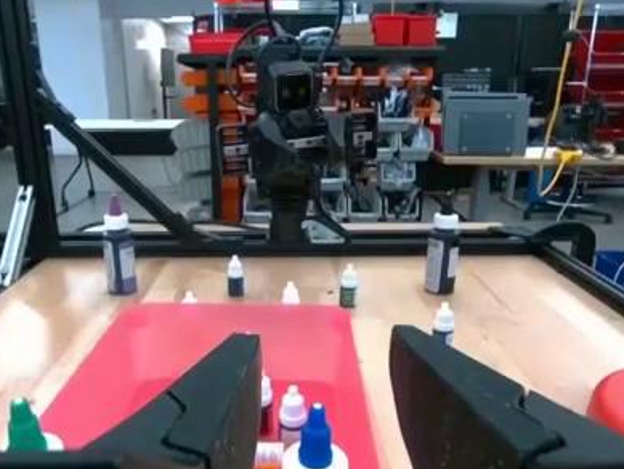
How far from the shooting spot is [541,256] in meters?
0.769

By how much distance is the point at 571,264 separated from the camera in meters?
0.707

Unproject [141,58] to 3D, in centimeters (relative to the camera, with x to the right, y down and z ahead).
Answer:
(-139.1, -143.1, 419.8)

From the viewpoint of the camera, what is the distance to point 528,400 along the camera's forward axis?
0.073 meters

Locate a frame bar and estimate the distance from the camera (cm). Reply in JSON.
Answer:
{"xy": [24, 85], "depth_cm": 64.6}

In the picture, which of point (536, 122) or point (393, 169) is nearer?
point (393, 169)

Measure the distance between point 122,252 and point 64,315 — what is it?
0.097m

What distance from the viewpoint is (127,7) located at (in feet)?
13.457

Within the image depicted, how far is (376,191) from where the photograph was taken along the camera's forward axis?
2230 mm

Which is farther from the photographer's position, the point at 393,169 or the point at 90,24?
the point at 90,24

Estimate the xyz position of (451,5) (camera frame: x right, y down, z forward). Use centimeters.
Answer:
(87.2, -144.0, 339.4)

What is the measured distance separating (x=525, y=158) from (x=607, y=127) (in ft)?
3.724

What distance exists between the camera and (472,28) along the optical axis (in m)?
3.370

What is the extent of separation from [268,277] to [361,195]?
1.610m

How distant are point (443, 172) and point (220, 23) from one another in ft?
5.048

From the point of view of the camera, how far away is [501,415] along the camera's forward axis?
0.068 meters

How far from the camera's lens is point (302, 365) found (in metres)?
0.444

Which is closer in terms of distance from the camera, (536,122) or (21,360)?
(21,360)
